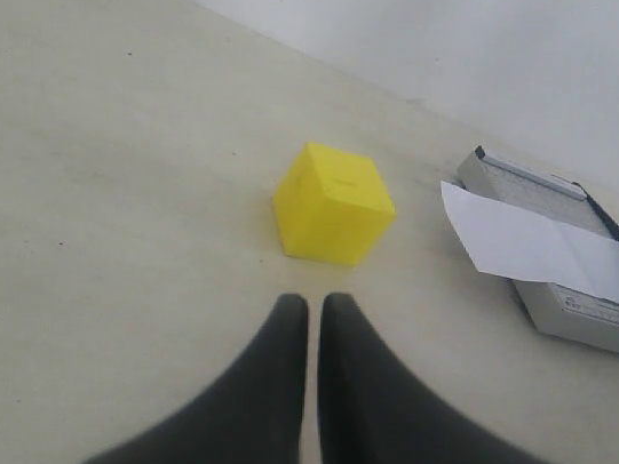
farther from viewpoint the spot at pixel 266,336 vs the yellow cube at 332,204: yellow cube at 332,204
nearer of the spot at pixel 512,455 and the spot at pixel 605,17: spot at pixel 512,455
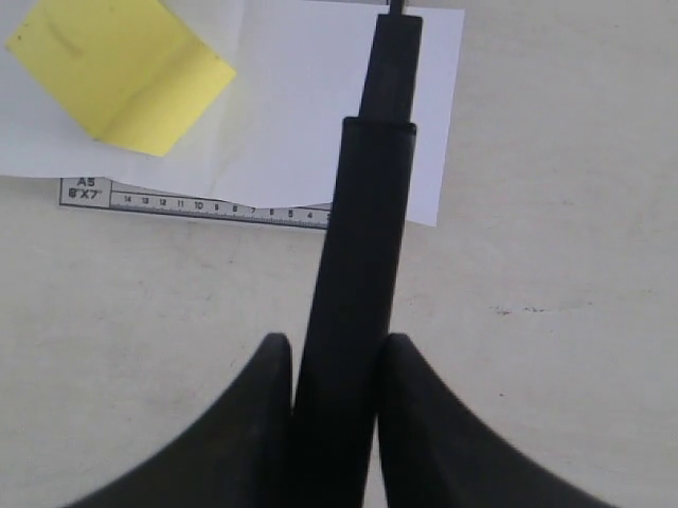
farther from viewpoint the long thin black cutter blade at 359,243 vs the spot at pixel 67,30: spot at pixel 67,30
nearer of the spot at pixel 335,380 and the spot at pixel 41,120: spot at pixel 335,380
